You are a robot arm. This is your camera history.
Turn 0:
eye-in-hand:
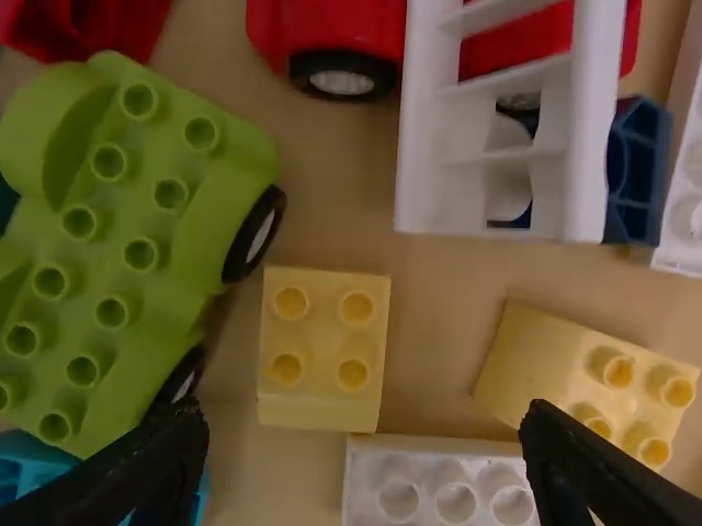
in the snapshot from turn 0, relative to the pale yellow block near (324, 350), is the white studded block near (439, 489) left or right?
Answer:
Right
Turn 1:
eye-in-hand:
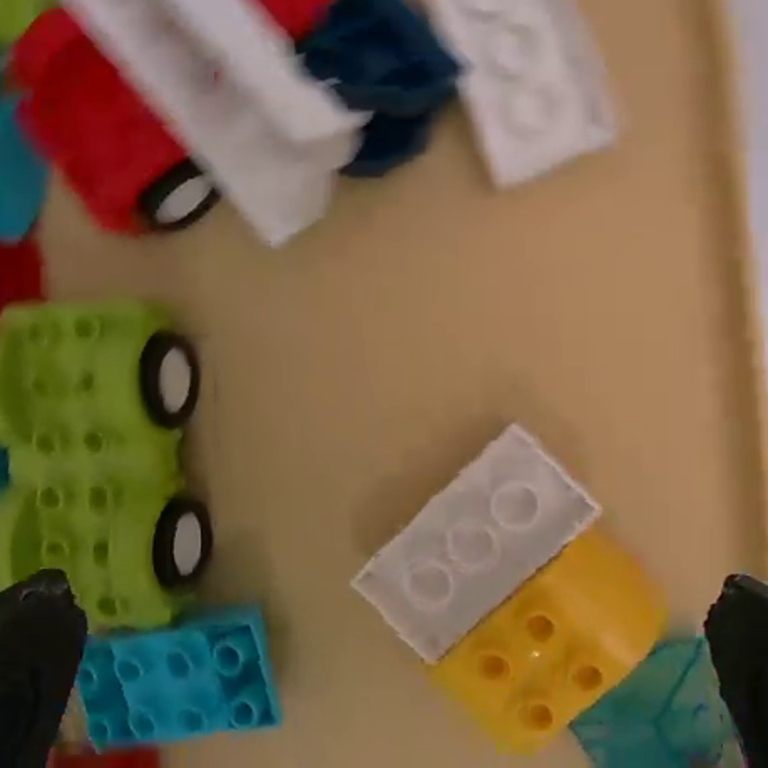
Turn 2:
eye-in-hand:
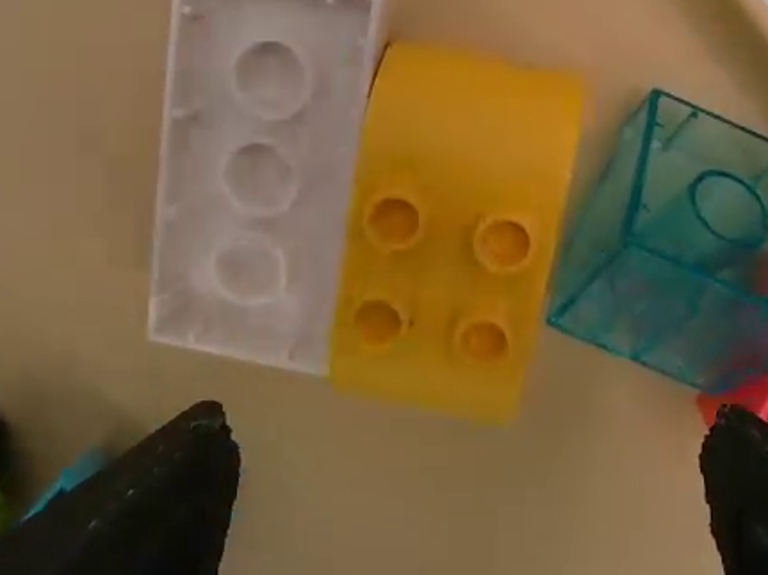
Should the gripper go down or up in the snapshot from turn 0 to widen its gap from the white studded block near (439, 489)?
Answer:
Up
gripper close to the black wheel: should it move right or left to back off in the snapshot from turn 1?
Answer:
Right
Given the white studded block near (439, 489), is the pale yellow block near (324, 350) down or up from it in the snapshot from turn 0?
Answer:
Up
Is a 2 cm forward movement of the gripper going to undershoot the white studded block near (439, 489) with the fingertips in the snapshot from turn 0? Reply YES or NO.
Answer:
NO
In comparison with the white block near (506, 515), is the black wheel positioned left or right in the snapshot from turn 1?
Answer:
Left
